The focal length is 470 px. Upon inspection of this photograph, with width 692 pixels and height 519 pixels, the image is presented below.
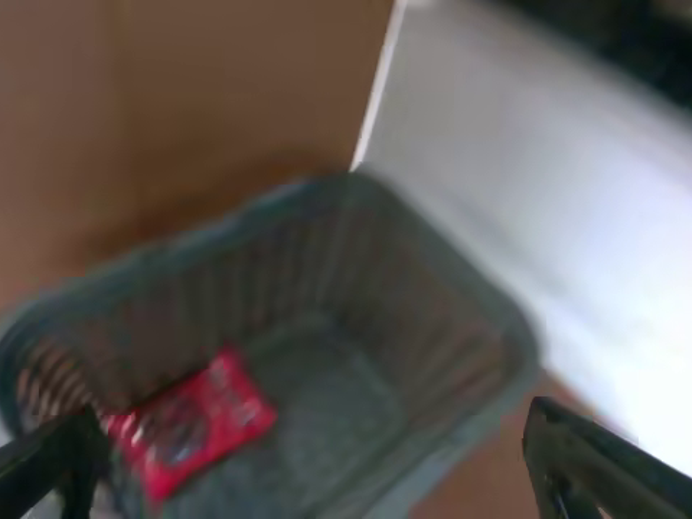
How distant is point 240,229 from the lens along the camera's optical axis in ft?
1.52

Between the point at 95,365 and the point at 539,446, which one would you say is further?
the point at 95,365

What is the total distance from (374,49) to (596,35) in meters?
0.30

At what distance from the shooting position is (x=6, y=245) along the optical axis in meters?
0.48

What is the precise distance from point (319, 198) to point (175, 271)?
0.579 ft

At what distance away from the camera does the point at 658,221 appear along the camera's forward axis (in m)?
0.57

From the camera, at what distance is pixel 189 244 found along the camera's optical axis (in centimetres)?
42.9

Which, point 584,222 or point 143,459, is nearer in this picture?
point 143,459

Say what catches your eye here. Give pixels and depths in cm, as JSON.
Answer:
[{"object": "basket", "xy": [503, 325], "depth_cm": 46.8}]

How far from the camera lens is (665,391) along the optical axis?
664mm

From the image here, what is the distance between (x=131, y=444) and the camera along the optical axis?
52.8cm

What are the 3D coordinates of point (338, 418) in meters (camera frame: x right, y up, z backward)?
(-0.011, -0.207, -0.607)

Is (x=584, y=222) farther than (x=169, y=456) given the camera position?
Yes

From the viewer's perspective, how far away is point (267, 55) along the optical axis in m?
0.57

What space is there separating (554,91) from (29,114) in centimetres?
58.1

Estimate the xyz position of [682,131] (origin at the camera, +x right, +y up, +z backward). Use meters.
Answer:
(0.357, 0.136, -0.516)

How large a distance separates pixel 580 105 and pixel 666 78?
3.41 inches

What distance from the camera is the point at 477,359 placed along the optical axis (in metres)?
0.51
